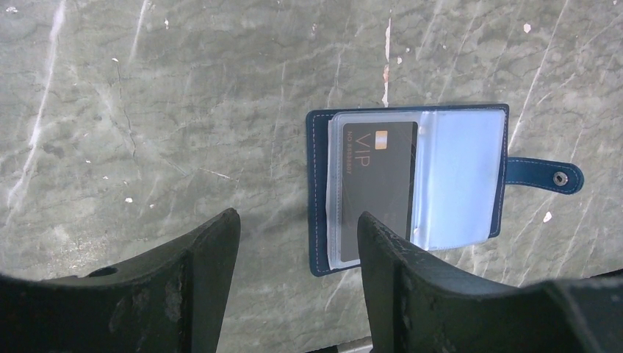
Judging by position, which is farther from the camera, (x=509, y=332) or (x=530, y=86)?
(x=530, y=86)

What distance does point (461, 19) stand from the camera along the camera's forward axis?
0.208 metres

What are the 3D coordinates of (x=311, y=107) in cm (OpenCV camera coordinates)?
(0.0, -4.2, 18.5)

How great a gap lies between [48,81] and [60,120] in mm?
17

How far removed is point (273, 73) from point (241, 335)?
6.29 inches

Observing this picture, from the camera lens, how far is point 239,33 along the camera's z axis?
16.4 cm

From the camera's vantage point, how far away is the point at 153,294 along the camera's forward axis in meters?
0.068

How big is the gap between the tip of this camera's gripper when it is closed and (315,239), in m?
0.052

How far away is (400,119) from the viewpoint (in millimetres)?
195

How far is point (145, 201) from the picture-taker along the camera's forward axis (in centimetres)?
16.4

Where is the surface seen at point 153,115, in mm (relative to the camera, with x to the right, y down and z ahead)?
(-79, -32, 158)

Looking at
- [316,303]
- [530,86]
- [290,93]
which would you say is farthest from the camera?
[530,86]

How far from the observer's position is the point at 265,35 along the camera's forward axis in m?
0.169

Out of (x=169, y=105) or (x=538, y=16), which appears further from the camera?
(x=538, y=16)

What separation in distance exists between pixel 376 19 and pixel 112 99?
15.1cm

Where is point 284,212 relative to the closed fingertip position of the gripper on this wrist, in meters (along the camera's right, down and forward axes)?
(-0.010, 0.003, 0.043)

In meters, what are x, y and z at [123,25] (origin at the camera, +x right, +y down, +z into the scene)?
(-0.087, -0.071, 0.146)

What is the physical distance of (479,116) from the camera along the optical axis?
214 millimetres

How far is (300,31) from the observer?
17.4cm

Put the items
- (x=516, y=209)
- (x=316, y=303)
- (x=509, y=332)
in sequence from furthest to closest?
(x=516, y=209) > (x=316, y=303) > (x=509, y=332)

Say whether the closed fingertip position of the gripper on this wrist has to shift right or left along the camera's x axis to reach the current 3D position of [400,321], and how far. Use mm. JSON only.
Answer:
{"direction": "right", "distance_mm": 29}

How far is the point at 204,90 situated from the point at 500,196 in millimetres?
225

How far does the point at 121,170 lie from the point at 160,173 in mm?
18

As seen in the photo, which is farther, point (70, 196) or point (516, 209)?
point (516, 209)

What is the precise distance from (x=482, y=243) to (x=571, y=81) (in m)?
0.150

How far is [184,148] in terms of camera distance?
0.544 ft

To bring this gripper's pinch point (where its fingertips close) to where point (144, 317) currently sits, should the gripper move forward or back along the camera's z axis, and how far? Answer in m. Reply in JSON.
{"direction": "back", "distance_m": 0.085}
